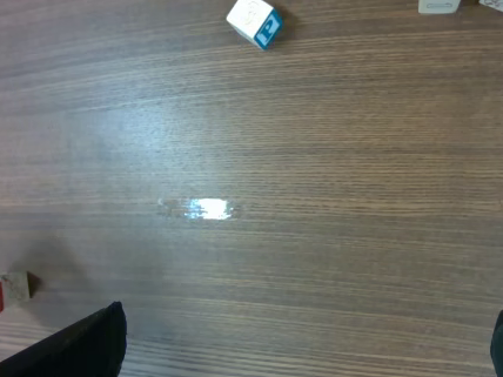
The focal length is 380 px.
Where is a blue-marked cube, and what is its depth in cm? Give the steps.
Location: (254, 18)
Opposite edges: (235, 6), (276, 34)
Span in pixels = √((276 − 235)² + (34 − 6)²) = 50 px
Physical span ≈ 4.1 cm
Depth = focal length × physical span / span in pixels = 380 × 4.1 / 50 = 31.2 cm
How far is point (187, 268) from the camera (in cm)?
35.7
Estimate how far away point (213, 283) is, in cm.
35.1
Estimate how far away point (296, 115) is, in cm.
33.6
